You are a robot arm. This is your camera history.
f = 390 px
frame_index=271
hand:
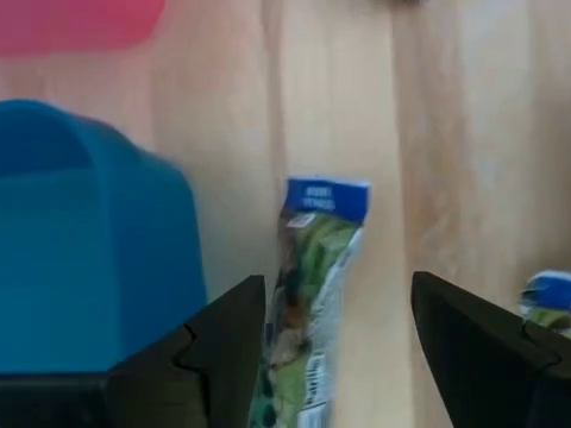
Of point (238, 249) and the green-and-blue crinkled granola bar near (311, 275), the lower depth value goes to the green-and-blue crinkled granola bar near (311, 275).
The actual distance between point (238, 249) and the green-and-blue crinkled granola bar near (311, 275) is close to 39 mm.
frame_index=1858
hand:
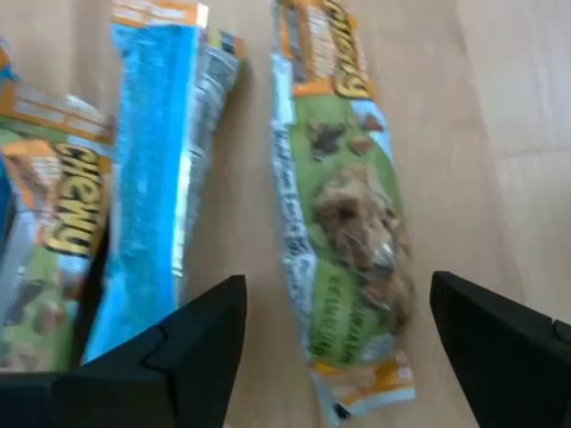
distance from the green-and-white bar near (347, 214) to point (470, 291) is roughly 34 mm
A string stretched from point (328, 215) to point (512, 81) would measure 80 mm.
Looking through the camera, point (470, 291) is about 88 mm away.
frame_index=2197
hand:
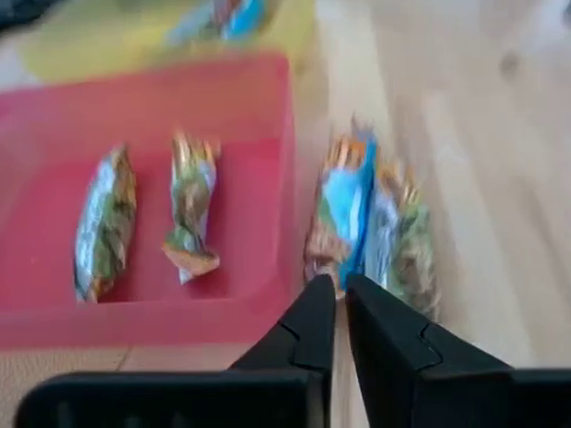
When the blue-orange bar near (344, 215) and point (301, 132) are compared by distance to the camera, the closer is the blue-orange bar near (344, 215).
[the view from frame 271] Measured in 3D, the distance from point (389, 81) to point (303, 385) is 113 mm.
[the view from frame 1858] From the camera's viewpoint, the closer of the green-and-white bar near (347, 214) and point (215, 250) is the green-and-white bar near (347, 214).
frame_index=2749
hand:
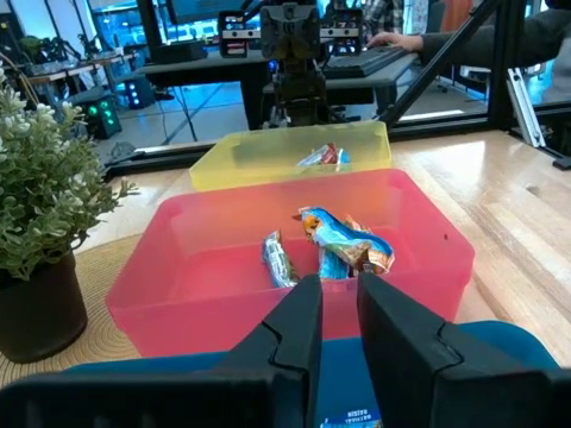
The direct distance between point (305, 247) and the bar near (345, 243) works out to 112 mm.
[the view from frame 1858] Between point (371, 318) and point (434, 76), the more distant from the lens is point (434, 76).
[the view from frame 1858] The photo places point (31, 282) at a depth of 92 mm.
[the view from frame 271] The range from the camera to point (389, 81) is 140 mm.
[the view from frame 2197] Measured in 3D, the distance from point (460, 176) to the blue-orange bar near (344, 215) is 90 mm.
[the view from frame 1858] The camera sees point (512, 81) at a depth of 120 mm.
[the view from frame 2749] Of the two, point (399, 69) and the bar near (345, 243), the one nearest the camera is the bar near (345, 243).
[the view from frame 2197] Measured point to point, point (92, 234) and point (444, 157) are 237 mm apart.
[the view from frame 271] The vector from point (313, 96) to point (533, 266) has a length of 102 mm.
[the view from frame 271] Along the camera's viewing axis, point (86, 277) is 165 mm out.
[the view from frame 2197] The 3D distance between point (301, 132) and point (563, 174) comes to 183 mm.
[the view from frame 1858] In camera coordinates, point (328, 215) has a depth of 92 mm.
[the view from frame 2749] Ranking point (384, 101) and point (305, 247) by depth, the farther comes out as point (384, 101).
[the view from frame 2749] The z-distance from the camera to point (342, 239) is 315 mm.
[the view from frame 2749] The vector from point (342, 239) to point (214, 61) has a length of 932 mm.
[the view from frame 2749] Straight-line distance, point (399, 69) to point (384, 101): 122 mm.
